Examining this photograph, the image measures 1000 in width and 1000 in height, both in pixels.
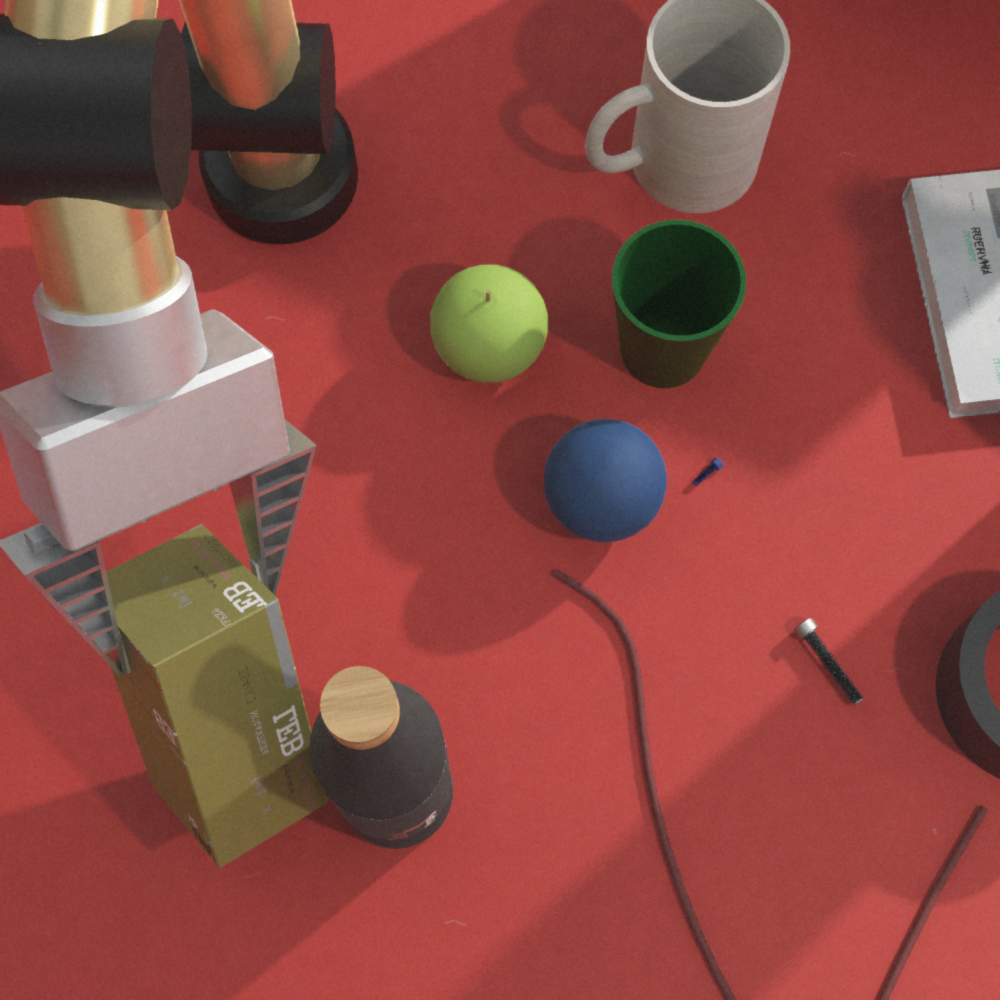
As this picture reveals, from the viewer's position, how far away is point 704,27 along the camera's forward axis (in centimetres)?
90.1

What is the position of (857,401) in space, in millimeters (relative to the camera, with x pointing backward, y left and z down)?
(-914, -204, -56)

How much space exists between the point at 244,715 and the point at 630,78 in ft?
1.569

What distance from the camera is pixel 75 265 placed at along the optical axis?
0.600 meters

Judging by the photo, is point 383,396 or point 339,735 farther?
point 383,396

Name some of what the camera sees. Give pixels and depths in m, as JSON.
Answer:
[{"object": "cup", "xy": [674, 299], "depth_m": 0.915}, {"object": "bolt", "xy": [826, 658], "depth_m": 0.857}]

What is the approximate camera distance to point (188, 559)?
29.24 inches

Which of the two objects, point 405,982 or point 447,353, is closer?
point 405,982

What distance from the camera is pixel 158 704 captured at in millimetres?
714

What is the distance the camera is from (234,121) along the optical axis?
843mm

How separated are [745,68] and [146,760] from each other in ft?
1.672

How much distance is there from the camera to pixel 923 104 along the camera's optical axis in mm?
976

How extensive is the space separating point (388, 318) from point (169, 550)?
0.241m

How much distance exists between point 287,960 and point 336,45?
54.5cm

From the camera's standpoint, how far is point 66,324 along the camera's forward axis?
612 mm

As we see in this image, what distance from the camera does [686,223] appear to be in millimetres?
851

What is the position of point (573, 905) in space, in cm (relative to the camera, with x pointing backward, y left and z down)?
(-82.5, -3.8, 20.9)

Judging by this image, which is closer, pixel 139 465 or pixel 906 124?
pixel 139 465
